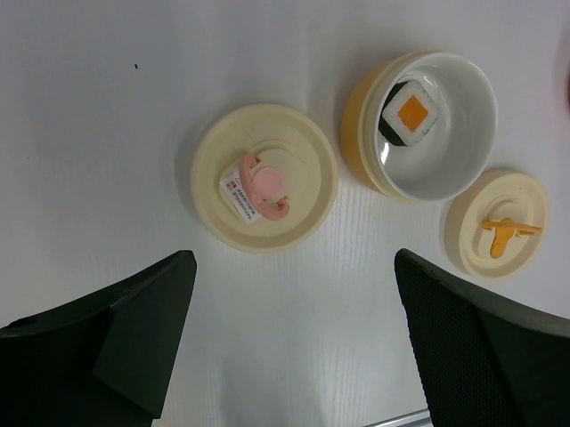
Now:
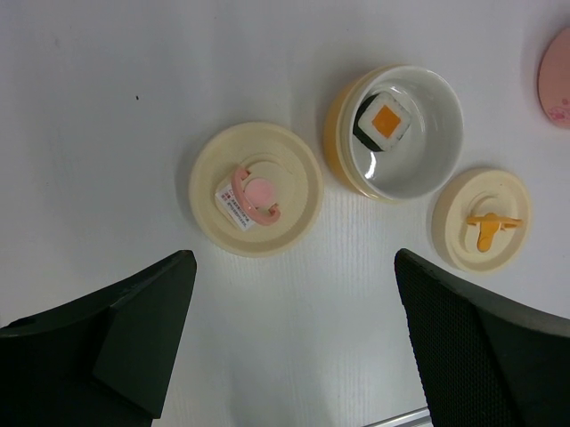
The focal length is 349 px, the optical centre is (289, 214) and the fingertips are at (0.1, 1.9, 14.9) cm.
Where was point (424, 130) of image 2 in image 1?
[449, 126]
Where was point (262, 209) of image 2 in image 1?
[270, 201]
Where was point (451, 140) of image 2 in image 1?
[478, 139]
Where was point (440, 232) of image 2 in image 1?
[454, 236]
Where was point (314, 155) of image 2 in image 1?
[331, 144]
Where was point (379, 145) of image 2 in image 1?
[403, 139]
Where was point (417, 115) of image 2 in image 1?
[444, 109]
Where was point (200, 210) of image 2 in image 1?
[202, 199]
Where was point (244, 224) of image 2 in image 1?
[249, 217]
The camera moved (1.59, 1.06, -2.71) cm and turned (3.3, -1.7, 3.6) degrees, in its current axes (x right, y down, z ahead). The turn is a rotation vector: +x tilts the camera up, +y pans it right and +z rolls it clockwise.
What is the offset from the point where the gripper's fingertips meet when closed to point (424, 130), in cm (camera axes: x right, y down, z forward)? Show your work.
In image 1: (449, 126)
Lens distortion: small
With the camera's turn undone = (449, 126) rotated by (-3.3, 1.7, -3.6) degrees = (454, 136)
Disparity in x = 454 - 424 = 30 px
Pixels from centre = 454 - 289 = 165 px
Depth = (focal length × move right - pixels from centre × move ahead) / disparity = (349 × 1.59 - 165 × (-2.71)) / 30 = (554.91 - (-447.15)) / 30 = 1002.06 / 30 = 33.4 cm
Right of the camera = (x - centre x) × depth / focal length = (424 - 289) × 33.4 / 349 = 12.9 cm
Down from the camera = (y - centre y) × depth / focal length = (130 - 214) × 33.4 / 349 = -8.0 cm
From the fingertips = (right, down, depth) - fingertips = (12.9, -8.0, 33.4) - (0.1, 1.9, 14.9) = (12.8, -9.9, 18.5) cm
Is that point where the fingertips would close? no
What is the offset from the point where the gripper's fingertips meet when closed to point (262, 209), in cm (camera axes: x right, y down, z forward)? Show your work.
In image 1: (270, 201)
Lens distortion: small
With the camera's turn undone = (270, 201) rotated by (-3.3, 1.7, -3.6) degrees = (280, 222)
Disparity in x = 280 - 262 = 18 px
Pixels from centre = 280 - 289 = -9 px
Depth = (focal length × move right - pixels from centre × move ahead) / disparity = (349 × 1.59 - (-9) × (-2.71)) / 18 = (554.91 - 24.39) / 18 = 530.52 / 18 = 29.5 cm
Right of the camera = (x - centre x) × depth / focal length = (262 - 289) × 29.5 / 349 = -2.3 cm
Down from the camera = (y - centre y) × depth / focal length = (209 - 214) × 29.5 / 349 = -0.4 cm
From the fingertips = (right, down, depth) - fingertips = (-2.3, -0.4, 29.5) - (0.1, 1.9, 14.9) = (-2.4, -2.3, 14.6) cm
Is that point where the fingertips would close? no
